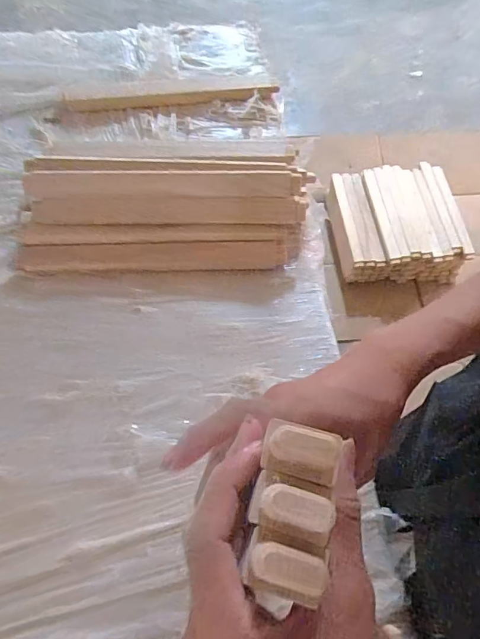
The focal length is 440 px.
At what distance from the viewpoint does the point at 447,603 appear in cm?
40.8

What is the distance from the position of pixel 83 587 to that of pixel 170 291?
0.32 meters

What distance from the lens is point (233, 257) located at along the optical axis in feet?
1.83

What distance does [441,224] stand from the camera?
1291mm

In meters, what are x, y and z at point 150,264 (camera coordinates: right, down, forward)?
(-0.110, -0.067, 0.545)

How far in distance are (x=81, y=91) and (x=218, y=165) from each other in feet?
0.95

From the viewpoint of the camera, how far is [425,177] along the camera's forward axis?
4.515 feet

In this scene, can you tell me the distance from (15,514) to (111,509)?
0.09 metres

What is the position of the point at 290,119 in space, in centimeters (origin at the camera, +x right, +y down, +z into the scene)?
(21.3, -84.3, 186.4)

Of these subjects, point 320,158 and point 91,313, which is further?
point 320,158

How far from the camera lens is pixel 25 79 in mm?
671

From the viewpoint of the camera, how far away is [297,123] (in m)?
1.89

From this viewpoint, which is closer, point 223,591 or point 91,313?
point 223,591

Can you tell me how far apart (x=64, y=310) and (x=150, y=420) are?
6.47 inches

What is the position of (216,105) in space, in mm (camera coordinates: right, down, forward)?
(-36, -324, 671)

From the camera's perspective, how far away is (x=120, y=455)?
464mm

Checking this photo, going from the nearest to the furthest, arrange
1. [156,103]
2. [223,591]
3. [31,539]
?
[223,591] < [31,539] < [156,103]

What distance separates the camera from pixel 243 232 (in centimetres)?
55.3

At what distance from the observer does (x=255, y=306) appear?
21.49 inches

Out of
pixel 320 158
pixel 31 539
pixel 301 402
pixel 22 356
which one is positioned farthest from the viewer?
pixel 320 158

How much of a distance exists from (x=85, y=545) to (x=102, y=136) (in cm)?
52.7

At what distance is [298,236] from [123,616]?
18.30 inches
